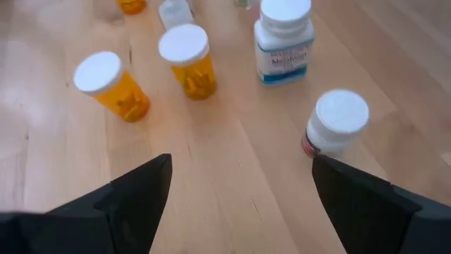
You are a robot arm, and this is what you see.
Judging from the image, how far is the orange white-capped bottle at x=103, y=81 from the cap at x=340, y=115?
189 mm.
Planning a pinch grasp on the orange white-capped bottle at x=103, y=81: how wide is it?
38 mm.
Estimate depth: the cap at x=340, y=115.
148 mm.
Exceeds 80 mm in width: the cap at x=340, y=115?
No.
